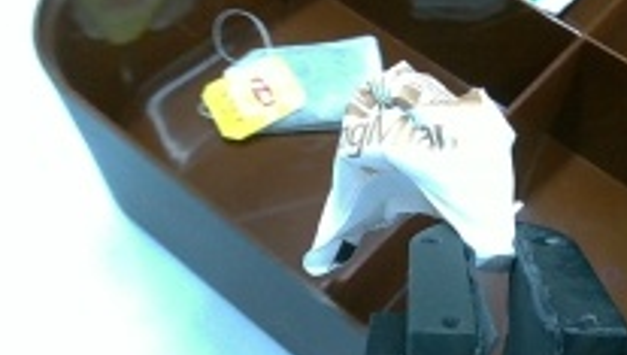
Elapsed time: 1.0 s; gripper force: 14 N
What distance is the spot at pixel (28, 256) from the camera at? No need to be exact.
9 in
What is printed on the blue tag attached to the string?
The tag is yellow, not blue; it bears a small reddish mark.
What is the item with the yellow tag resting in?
A brown compartmented tray.
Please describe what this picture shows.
A dark gripper is positioned at a crumpled white packet with brown printing, above a brown divided tray that also holds a pale bluish-green sachet with a yellow tag.
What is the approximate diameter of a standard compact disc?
About 12 centimetres.
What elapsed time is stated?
1.0 s
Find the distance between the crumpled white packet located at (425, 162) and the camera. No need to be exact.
4 in
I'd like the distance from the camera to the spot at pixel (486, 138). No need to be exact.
4 in
